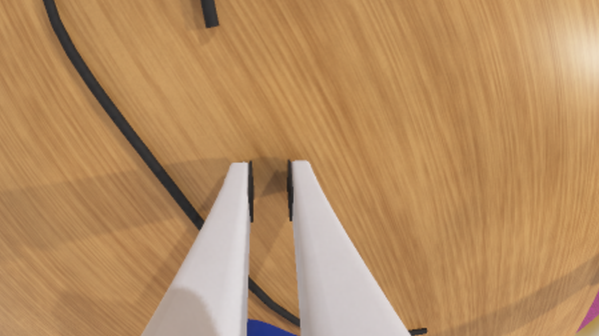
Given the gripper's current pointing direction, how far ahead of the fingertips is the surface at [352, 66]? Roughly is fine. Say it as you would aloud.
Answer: One centimetre
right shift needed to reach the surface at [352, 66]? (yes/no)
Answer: Yes
